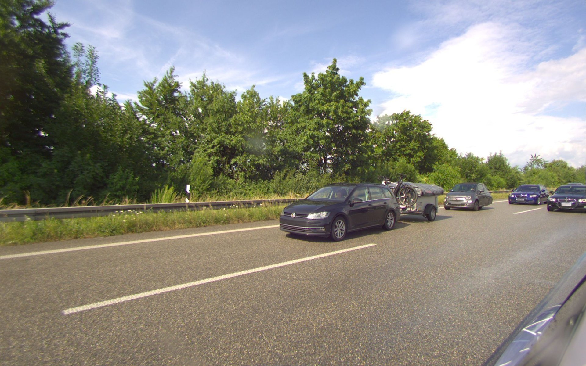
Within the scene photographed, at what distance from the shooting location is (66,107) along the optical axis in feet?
36.9

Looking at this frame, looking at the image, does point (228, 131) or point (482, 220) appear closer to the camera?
point (482, 220)

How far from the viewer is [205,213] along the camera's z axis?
1039 cm

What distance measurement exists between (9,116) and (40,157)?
11.0ft

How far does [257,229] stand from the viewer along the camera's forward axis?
9.14 meters

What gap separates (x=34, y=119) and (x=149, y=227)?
9791 mm

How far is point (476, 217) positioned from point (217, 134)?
44.0 ft

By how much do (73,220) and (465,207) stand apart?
58.3 feet

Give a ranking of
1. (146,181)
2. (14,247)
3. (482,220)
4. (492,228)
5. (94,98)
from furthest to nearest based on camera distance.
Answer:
(146,181), (94,98), (482,220), (492,228), (14,247)

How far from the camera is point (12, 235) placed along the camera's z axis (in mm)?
7244

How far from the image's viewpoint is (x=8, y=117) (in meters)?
11.4

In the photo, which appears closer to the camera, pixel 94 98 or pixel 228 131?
pixel 94 98

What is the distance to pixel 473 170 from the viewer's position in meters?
34.9

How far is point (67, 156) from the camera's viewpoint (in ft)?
34.9

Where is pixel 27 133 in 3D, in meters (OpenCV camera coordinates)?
(-10.53, -1.80, 12.20)

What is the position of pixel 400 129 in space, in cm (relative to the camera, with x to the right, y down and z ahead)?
(1278, -557, 3488)

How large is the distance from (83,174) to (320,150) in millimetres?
12564

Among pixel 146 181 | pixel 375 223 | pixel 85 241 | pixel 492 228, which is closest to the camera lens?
pixel 85 241

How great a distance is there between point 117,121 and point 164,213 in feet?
16.3

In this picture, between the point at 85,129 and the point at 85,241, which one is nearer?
the point at 85,241

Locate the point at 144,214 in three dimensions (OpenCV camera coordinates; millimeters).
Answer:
(-4352, 1022, 9140)

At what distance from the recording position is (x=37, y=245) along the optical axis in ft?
22.7

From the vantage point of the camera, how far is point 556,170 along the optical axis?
72.7m
